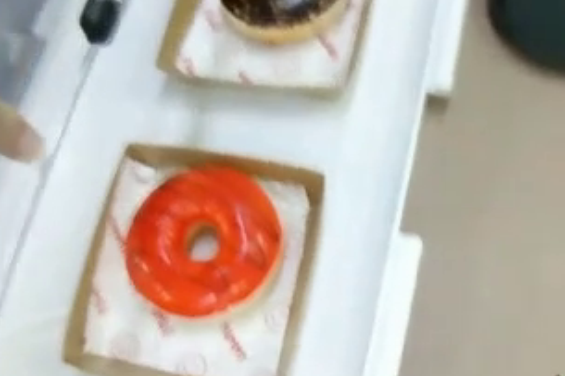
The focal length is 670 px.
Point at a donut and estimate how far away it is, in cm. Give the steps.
Position in the image: (221, 204)
Opposite edges: (128, 275), (276, 211)
Apparent size = √((276 - 128)² + (275 - 211)²) = 161 px
Physical size ≈ 9.3 cm
Distance = focal length · physical size / apparent size = 670 · 9.3 / 161 = 38.7 cm
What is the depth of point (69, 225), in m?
0.430
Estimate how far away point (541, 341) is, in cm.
37.8
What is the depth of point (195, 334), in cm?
39.6
